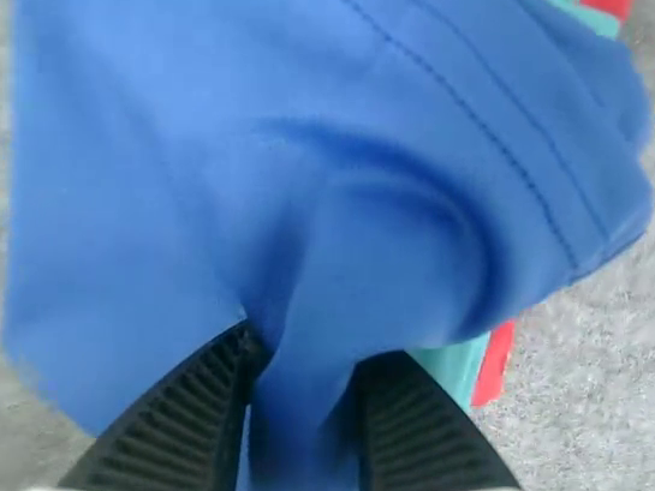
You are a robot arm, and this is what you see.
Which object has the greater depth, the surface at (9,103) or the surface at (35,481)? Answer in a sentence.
When the surface at (9,103) and the surface at (35,481) are compared by camera distance, the farther is the surface at (35,481).
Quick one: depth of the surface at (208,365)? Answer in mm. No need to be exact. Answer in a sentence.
The depth of the surface at (208,365) is 110 mm.
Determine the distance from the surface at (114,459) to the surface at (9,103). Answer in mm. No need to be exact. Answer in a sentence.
In the real scene, the surface at (114,459) and the surface at (9,103) are separated by 150 mm, point to point.
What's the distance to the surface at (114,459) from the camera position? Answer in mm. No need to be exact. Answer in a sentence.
Relative to the camera, the surface at (114,459) sits at a depth of 84 mm.
